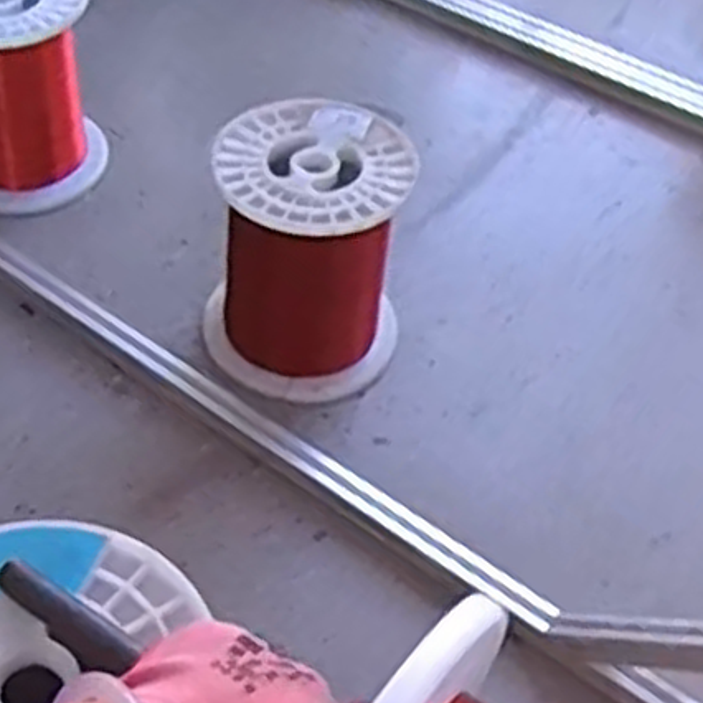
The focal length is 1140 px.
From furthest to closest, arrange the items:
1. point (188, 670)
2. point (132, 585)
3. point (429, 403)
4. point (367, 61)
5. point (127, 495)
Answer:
point (367, 61) > point (429, 403) > point (127, 495) > point (132, 585) > point (188, 670)

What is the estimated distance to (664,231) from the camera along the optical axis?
1.46m

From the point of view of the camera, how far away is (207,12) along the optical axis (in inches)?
66.68

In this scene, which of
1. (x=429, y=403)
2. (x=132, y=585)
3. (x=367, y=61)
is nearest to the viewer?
(x=132, y=585)

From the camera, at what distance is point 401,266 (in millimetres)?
1333

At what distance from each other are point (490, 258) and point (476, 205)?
0.271 ft

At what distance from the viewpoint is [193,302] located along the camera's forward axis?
1292 millimetres

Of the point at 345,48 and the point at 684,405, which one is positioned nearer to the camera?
the point at 684,405

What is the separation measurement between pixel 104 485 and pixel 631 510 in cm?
52.1

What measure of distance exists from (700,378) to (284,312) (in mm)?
480

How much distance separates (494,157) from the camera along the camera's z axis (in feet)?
4.89

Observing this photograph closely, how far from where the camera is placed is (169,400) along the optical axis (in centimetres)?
117.9

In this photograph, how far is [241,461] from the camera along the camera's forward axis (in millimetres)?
1140

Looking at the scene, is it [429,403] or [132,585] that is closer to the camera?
[132,585]

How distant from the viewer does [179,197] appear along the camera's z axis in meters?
1.41

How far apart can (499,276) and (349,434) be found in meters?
0.30

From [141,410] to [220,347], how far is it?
0.14 metres

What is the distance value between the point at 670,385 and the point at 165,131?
0.71m

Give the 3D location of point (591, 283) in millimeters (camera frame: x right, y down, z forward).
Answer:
(278, -80, 1391)

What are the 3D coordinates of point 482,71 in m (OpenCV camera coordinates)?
(0.175, -0.383, 1.615)

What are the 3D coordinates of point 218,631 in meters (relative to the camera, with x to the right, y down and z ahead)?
(-0.057, 0.120, 0.482)

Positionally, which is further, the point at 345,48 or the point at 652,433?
the point at 345,48

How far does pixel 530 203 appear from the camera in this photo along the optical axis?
145.6 cm
